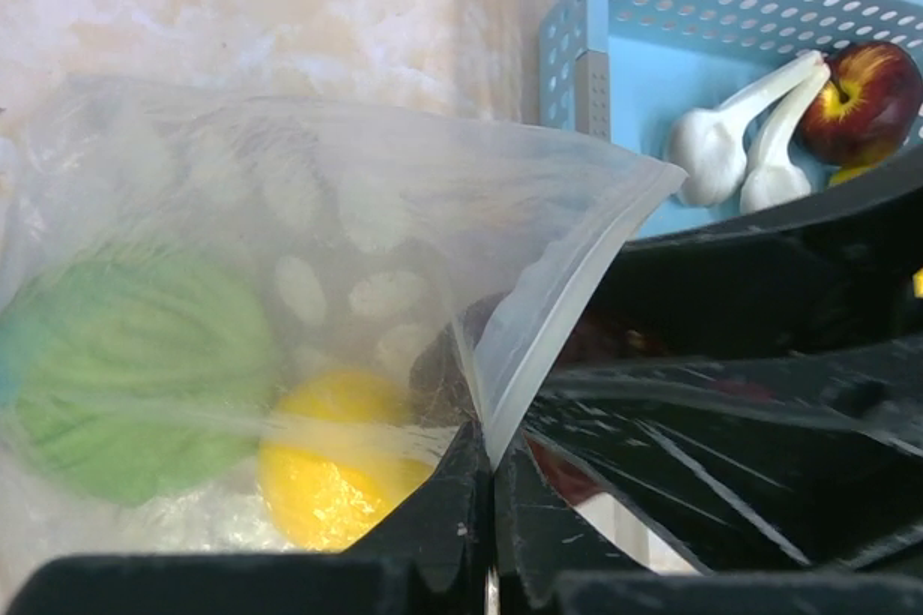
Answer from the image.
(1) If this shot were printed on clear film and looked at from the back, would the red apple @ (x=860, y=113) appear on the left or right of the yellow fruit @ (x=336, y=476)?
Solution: left
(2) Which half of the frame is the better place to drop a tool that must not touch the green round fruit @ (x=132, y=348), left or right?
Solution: right
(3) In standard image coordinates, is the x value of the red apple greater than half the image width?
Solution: yes
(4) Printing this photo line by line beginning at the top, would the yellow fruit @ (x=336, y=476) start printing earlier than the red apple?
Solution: no
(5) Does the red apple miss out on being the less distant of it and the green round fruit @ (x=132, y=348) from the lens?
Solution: yes
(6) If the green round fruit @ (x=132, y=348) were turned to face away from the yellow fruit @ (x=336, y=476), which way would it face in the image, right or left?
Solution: left
